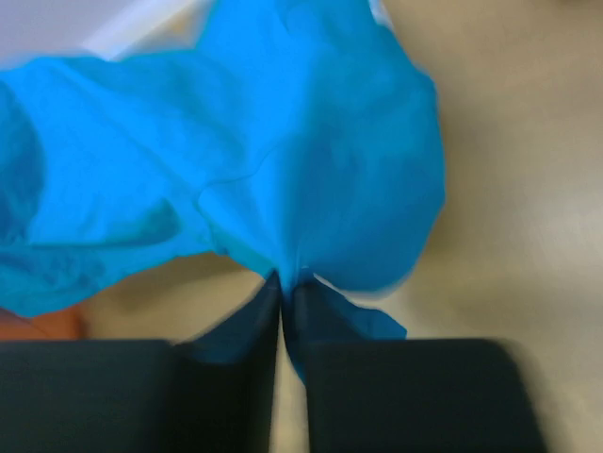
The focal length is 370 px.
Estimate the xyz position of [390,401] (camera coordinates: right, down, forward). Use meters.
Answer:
(0.007, 0.014, 0.030)

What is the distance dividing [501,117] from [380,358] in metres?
0.313

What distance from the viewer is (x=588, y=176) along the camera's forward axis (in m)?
0.258

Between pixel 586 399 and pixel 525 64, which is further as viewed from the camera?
pixel 525 64

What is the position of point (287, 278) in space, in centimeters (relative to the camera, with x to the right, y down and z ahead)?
(-0.6, 1.8, 13.6)

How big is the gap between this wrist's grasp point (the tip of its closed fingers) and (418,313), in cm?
18.7

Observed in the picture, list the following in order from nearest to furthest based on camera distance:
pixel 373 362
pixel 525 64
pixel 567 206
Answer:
pixel 373 362 → pixel 567 206 → pixel 525 64

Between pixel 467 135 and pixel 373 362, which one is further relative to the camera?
pixel 467 135

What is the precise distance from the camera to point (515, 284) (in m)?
0.268

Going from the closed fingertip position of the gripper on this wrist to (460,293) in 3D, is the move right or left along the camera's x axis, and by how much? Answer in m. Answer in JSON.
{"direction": "right", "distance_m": 0.127}

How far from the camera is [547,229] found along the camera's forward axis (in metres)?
0.264

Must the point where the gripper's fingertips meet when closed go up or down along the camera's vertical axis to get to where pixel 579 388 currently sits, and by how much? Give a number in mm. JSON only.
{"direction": "down", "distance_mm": 85}

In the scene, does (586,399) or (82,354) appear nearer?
(82,354)

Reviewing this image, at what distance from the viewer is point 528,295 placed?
0.264 metres

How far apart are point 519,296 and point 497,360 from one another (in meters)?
0.273

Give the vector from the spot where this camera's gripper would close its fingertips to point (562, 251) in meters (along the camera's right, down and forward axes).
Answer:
(0.188, -0.003, 0.109)

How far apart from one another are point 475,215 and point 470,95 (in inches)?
3.98

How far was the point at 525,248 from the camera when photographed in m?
0.269

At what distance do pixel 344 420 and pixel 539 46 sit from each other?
34.9 centimetres

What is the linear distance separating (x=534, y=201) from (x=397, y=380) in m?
0.290

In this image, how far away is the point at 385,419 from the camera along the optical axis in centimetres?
3.0

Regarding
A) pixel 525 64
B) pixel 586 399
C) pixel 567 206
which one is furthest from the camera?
pixel 525 64

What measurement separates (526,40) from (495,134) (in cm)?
8.0

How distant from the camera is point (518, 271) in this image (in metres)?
0.268

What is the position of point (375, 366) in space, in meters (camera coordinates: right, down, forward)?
(0.006, 0.012, 0.033)

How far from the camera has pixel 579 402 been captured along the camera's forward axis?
9.43 inches

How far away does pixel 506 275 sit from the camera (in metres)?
0.272
